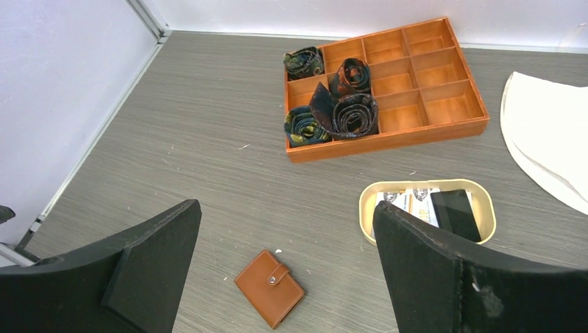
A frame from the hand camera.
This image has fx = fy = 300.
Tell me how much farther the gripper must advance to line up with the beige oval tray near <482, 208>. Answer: Something like 16.0 cm.
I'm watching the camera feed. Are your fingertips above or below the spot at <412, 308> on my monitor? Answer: The fingertips appear above the spot at <412, 308> in the image.
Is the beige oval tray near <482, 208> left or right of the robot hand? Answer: Right for the beige oval tray near <482, 208>.
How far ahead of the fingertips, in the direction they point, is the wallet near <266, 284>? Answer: 8.7 cm along the approach axis.
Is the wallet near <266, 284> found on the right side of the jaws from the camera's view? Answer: no
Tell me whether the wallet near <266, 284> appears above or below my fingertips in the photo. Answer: In the photo, the wallet near <266, 284> is below the fingertips.
